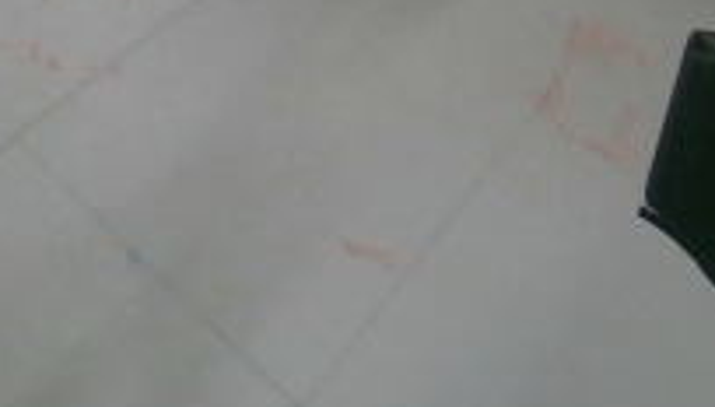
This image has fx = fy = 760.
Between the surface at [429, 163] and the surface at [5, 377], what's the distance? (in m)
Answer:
That's roughly 0.118 m.
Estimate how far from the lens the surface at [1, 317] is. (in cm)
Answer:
Its depth is about 15.7 cm.
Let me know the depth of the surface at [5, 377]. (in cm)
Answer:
Looks like 15.3 cm.
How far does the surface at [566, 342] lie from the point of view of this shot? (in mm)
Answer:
The depth is 200 mm.
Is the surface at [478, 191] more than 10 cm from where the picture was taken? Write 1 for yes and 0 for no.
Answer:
1
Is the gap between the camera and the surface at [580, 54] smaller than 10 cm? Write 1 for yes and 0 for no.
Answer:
0
